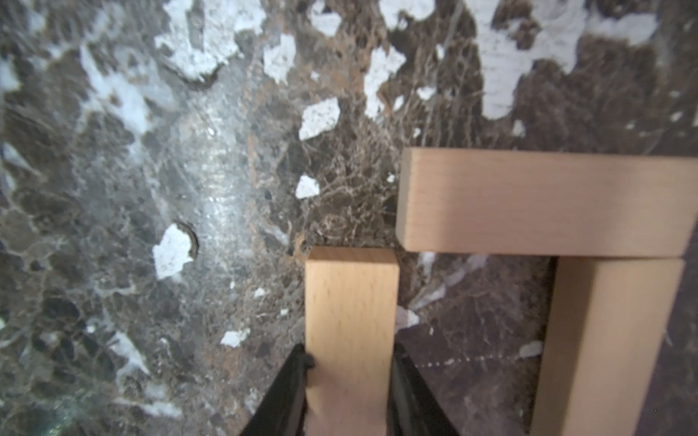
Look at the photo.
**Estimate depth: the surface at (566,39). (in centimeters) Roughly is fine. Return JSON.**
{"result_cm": 8}

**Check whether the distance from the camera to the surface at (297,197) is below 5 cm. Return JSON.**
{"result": false}

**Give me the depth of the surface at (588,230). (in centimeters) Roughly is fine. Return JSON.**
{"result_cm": 8}

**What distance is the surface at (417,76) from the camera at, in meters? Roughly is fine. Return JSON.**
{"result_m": 0.08}

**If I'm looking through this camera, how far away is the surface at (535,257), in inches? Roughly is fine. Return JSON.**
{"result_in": 4}

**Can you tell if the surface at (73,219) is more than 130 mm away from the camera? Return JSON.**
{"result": false}

